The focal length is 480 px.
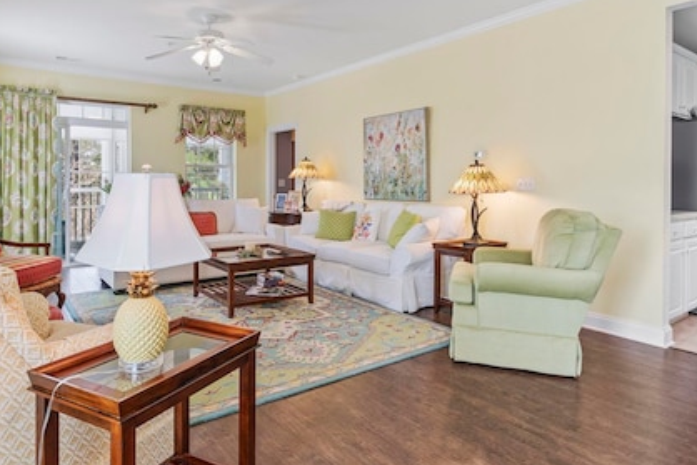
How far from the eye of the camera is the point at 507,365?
3068 millimetres

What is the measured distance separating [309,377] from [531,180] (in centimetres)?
256

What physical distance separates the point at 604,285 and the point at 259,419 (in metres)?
2.82

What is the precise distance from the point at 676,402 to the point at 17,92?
679 cm

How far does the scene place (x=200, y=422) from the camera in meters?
2.33

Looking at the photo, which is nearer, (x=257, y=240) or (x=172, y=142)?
(x=257, y=240)

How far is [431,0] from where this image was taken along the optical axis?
3817mm

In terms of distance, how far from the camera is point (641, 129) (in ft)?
11.5

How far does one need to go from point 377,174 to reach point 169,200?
4.36 meters

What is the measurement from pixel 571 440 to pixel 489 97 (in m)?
3.07

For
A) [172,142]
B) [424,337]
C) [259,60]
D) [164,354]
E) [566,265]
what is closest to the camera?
[164,354]

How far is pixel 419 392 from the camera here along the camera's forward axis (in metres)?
2.74

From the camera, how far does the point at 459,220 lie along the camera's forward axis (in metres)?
4.61

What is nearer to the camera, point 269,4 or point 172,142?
point 269,4

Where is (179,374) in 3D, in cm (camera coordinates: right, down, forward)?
(-48, 39, 136)

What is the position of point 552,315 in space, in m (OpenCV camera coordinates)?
(1.18, 0.47, 2.98)

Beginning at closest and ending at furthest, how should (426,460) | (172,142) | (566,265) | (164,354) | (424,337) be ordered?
1. (164,354)
2. (426,460)
3. (566,265)
4. (424,337)
5. (172,142)

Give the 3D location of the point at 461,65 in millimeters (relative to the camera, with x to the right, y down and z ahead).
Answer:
(1090, -1642, 4681)

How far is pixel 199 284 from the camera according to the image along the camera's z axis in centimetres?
476

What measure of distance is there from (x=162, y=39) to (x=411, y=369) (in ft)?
13.0

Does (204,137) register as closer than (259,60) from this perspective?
No

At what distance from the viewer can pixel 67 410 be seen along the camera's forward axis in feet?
4.10

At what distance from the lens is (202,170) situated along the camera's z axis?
23.8 ft
